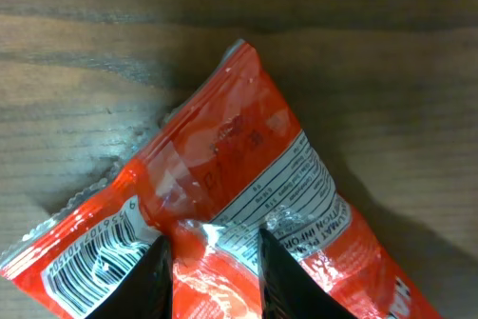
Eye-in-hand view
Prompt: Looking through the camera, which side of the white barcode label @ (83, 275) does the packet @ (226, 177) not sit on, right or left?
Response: left

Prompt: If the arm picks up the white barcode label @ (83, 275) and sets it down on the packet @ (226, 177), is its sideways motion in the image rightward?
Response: yes

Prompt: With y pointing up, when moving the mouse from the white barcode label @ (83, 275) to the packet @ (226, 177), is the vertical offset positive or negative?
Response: positive

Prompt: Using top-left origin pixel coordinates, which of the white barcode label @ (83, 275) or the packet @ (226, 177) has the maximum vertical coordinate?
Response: the white barcode label

